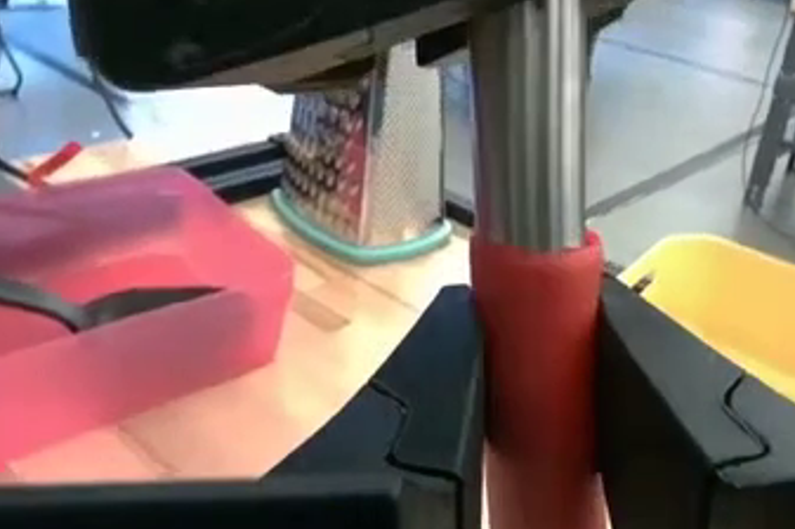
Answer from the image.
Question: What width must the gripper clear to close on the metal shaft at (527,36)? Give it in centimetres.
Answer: 1.3 cm, roughly.

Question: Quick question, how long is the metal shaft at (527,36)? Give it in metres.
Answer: It measures roughly 0.028 m.

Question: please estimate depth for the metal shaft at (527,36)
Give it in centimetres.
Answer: Estimated at 8.8 cm.

